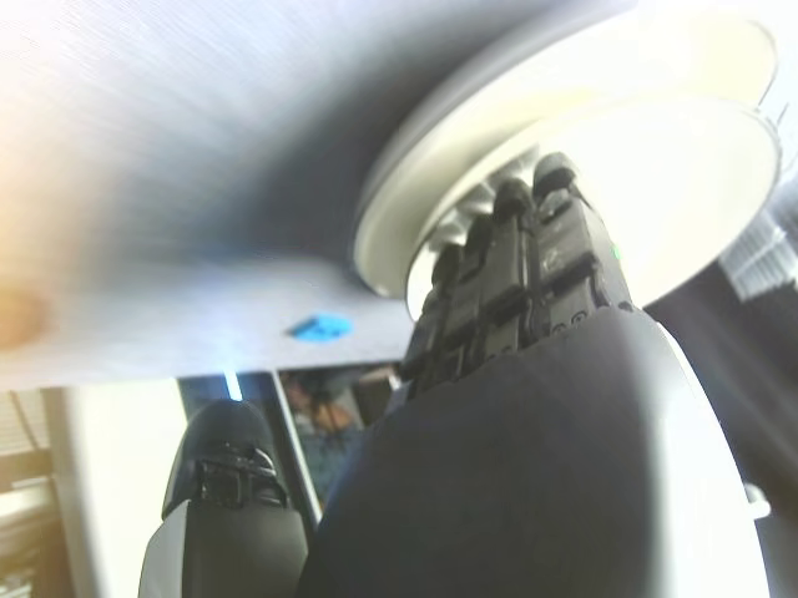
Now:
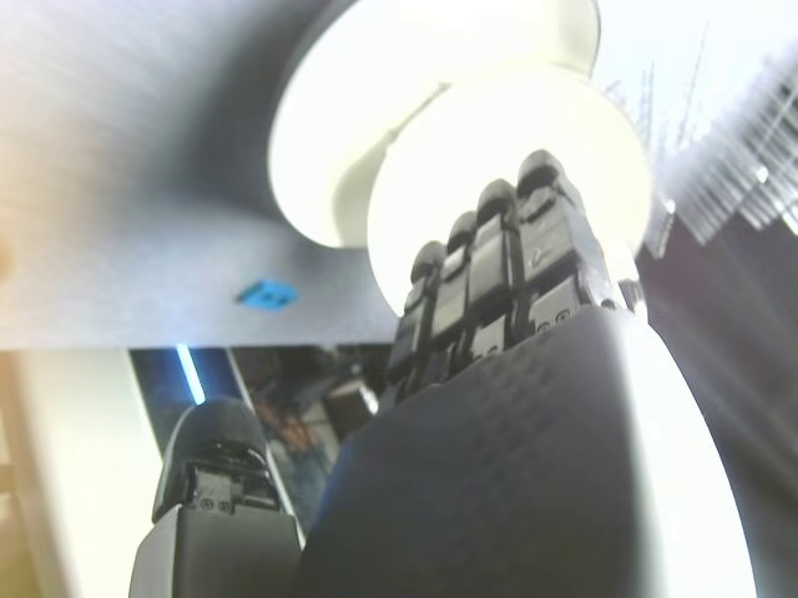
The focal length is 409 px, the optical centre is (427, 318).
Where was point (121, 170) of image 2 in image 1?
[177, 227]
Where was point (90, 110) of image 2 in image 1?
[143, 169]
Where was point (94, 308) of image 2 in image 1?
[137, 347]
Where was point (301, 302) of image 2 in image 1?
[352, 331]
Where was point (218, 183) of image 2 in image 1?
[286, 236]
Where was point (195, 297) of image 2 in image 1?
[245, 332]
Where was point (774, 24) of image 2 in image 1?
out of view
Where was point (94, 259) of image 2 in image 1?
[139, 307]
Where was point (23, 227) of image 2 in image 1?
[60, 284]
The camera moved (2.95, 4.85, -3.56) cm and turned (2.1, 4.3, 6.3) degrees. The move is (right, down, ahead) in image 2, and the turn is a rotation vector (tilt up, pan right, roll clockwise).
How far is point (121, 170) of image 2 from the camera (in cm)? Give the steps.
Match in image 1: (177, 227)
Lens distortion: small
Without the rotation = (177, 227) rotated by (-2.1, -4.3, -6.3) degrees = (126, 269)
Disparity in y = 269 - 170 = 99 px
Pixels from centre = 269 - 318 = -49 px
Depth = (focal length * move down - pixels from centre * move ahead) / disparity = (409 * 4.85 - (-49) * (-3.56)) / 99 = (1983.65 - 174.44) / 99 = 1809.21 / 99 = 18.3 cm
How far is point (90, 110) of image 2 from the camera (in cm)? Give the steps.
Match in image 1: (143, 169)
Lens distortion: small
Without the rotation = (143, 169) rotated by (-2.1, -4.3, -6.3) degrees = (84, 213)
Disparity in y = 213 - 110 = 103 px
Pixels from centre = 213 - 318 = -105 px
Depth = (focal length * move down - pixels from centre * move ahead) / disparity = (409 * 4.85 - (-105) * (-3.56)) / 103 = (1983.65 - 373.8) / 103 = 1609.85 / 103 = 15.6 cm
